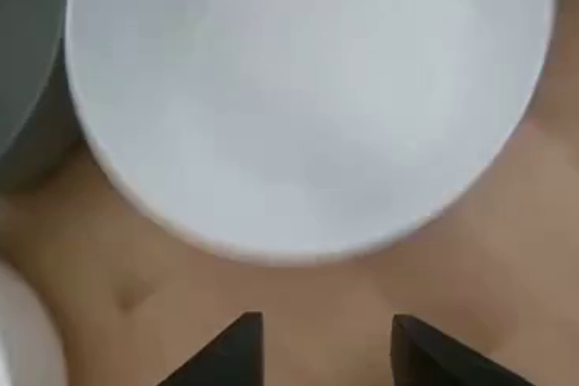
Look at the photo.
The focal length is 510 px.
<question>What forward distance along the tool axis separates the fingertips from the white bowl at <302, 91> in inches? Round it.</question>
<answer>5 inches</answer>
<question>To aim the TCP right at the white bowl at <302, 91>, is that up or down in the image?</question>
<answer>Up</answer>
